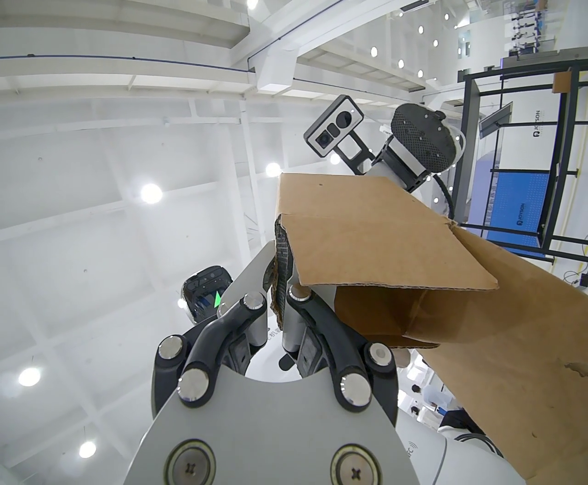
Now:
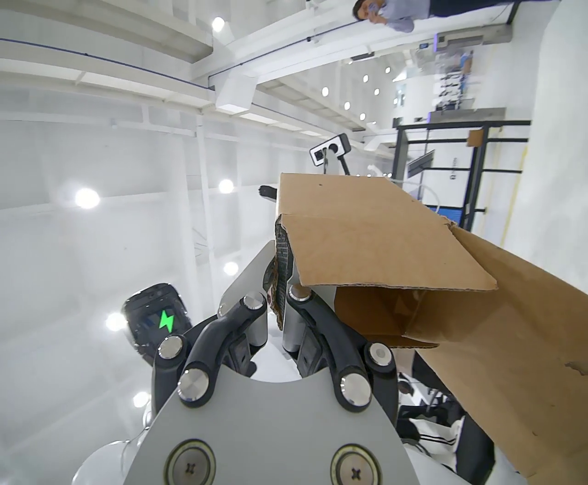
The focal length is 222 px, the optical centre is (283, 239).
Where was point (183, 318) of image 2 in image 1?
hidden
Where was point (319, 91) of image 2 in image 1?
[367, 52]
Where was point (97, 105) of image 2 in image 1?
[151, 105]
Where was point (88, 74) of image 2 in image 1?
[138, 76]
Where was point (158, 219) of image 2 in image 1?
[214, 206]
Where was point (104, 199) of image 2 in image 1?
[166, 193]
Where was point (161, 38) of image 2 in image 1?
[199, 28]
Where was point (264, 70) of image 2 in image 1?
[304, 41]
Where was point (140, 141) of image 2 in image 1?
[191, 134]
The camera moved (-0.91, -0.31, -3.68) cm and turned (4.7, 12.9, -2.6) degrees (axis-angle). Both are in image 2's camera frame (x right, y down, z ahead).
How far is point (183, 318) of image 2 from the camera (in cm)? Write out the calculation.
Same point in image 1: hidden, so can't triangulate
Depth by eye ≈ 60.8 cm
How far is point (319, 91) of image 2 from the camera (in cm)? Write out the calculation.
Same point in image 1: (367, 52)
Lens distortion: too large to triangulate
Depth by eye ≈ 431.3 cm
